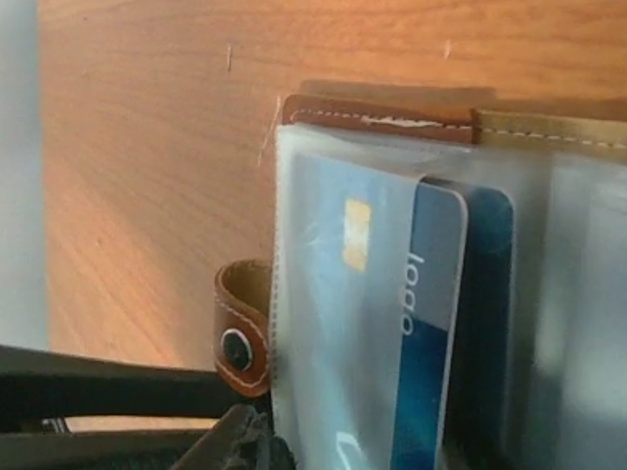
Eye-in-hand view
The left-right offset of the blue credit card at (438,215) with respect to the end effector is 10 millimetres right.
